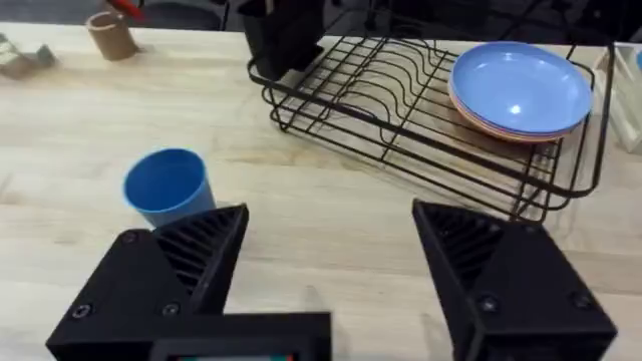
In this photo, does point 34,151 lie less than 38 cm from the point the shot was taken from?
no

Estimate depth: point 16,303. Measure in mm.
380 mm

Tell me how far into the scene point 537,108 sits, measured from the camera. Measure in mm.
493 mm

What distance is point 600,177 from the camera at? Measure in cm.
46.1 cm

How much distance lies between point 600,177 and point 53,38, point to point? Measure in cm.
92.4 cm

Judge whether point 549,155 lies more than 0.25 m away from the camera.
yes

